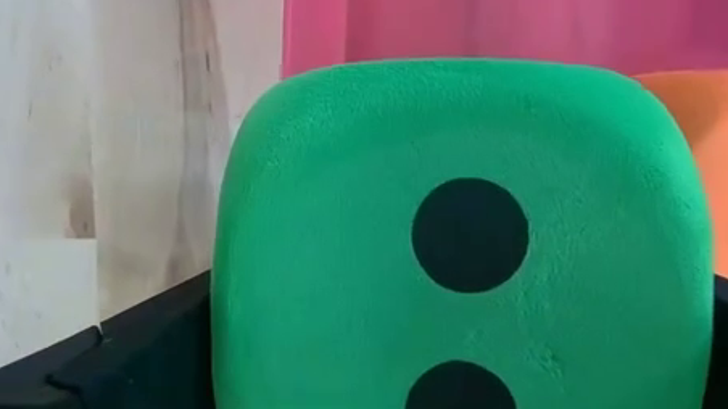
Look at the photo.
Say whether the green die is less than 8 cm from the pincer tips. Yes or no? yes
